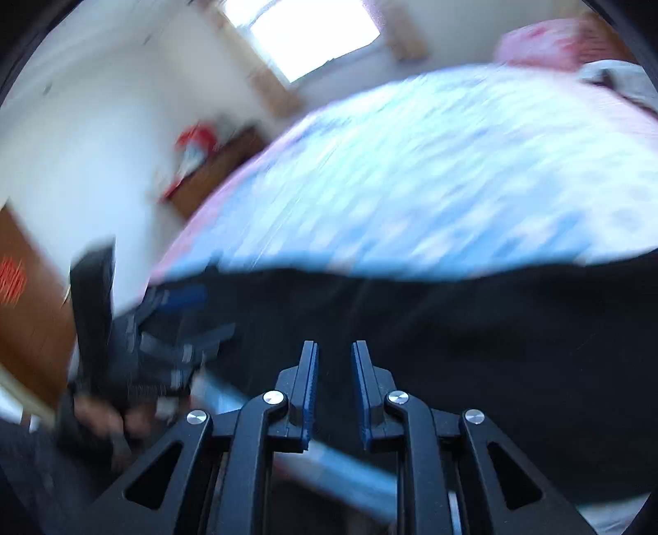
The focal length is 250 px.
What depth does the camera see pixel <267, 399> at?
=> About 7.6 centimeters.
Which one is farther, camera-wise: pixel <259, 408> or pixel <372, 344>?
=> Pixel <372, 344>.
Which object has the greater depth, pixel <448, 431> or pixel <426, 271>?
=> Pixel <426, 271>.
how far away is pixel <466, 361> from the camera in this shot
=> About 12.2 centimeters.
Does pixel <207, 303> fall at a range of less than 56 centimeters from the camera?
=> Yes.
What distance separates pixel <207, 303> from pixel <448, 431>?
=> About 35.1 centimeters.
